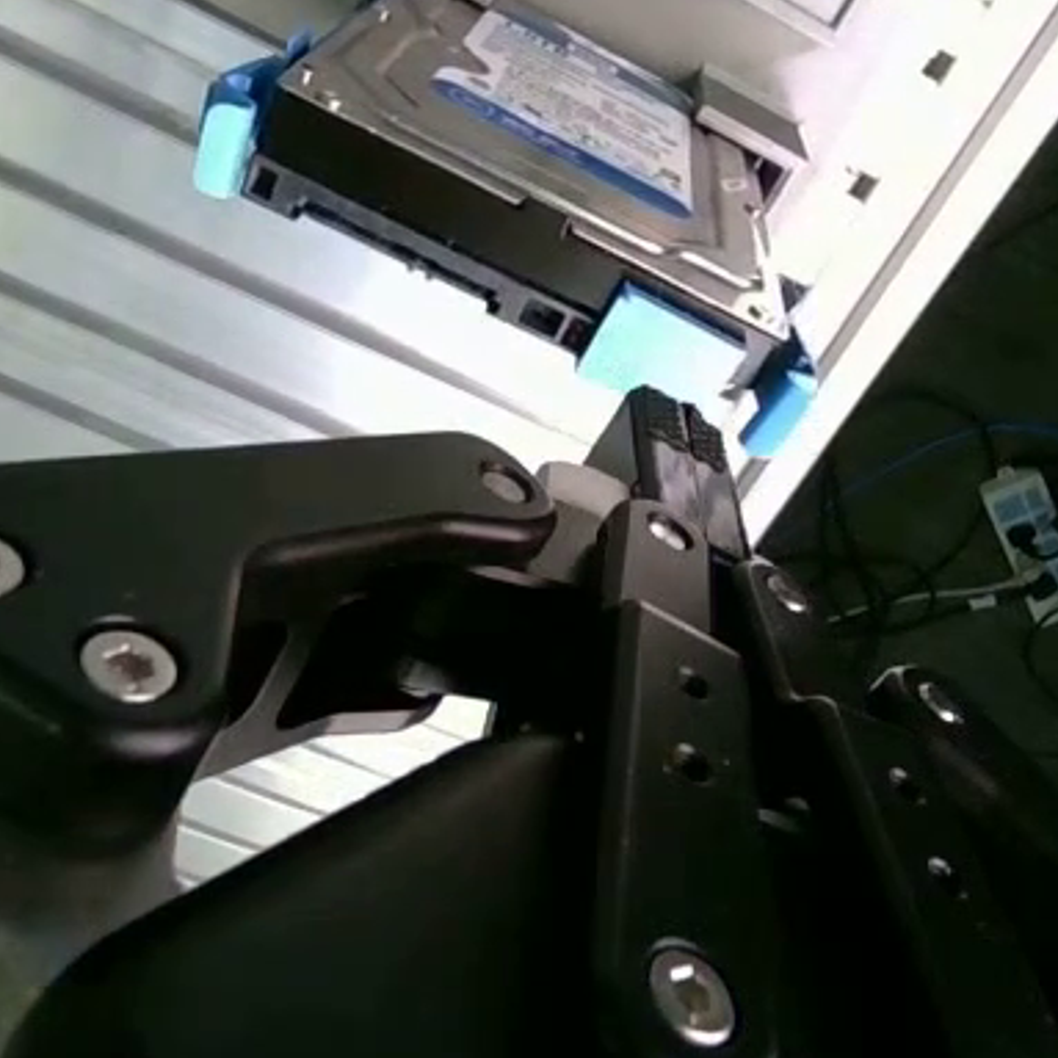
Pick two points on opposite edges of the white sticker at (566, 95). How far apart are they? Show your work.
True span ≈ 5.8 cm
Edge pixels: (465, 42), (692, 162)
Apparent span = √((692 - 465)² + (162 - 42)²) = 257 px
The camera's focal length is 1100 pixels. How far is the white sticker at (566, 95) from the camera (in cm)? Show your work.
Depth = focal length · true span / apparent span = 1100 · 5.8 / 257 = 24.8 cm
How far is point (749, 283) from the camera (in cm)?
21.3
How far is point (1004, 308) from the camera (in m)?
1.211
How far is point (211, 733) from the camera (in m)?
0.073
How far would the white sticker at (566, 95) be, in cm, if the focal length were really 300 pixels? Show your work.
Depth = focal length · true span / apparent span = 300 · 5.8 / 257 = 6.8 cm
